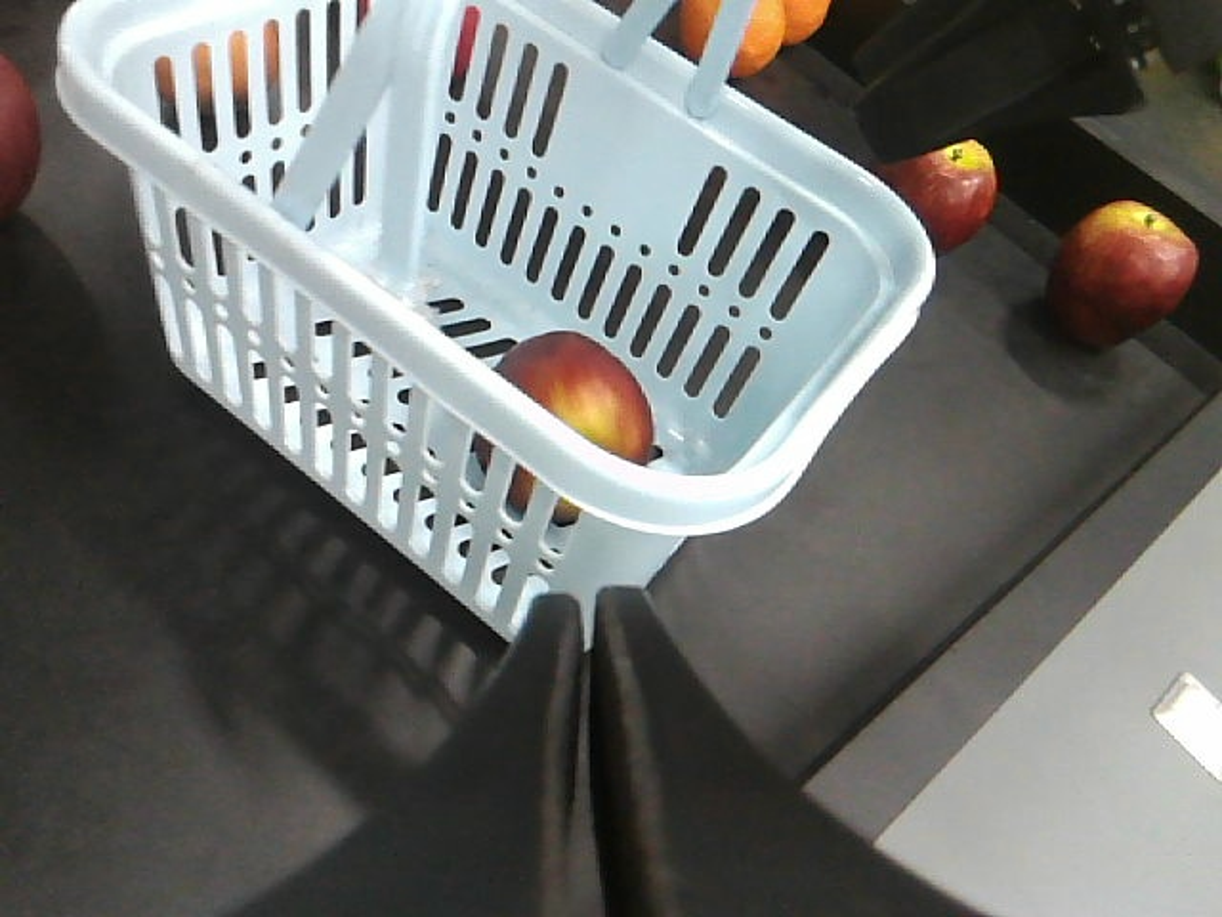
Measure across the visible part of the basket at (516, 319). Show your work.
Actual size ≈ 27.3 cm
Edge pixels: (161, 319), (915, 319)
Size in pixels = 915 - 161 = 754 px
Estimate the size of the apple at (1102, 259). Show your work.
Actual size ≈ 7.3 cm
Edge pixels: (1071, 228), (1160, 317)
Size in pixels = √((1160 - 1071)² + (317 - 228)²) = 126 px
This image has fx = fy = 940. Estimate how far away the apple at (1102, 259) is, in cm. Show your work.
Depth = focal length × actual size / size in pixels = 940 × 7.3 / 126 = 54.5 cm
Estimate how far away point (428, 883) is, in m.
0.060
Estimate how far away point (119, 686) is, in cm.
31.2
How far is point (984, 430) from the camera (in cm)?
51.7
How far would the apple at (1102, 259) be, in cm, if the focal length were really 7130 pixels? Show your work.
Depth = focal length × actual size / size in pixels = 7130 × 7.3 / 126 = 413.1 cm
